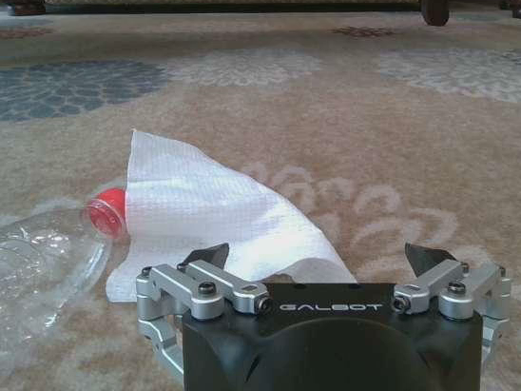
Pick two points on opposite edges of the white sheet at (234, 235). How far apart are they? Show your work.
True span ≈ 14.8 cm
Edge pixels: (126, 216), (336, 253)
Apparent span = √((336 - 126)² + (253 - 216)²) = 213 px
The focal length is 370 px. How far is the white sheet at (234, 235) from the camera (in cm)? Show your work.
Depth = focal length × true span / apparent span = 370 × 14.8 / 213 = 25.7 cm
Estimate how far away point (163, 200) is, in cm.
27.0
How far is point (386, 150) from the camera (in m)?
0.419
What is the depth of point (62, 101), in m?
0.570
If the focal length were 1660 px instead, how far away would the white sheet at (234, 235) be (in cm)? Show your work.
Depth = focal length × true span / apparent span = 1660 × 14.8 / 213 = 115.3 cm
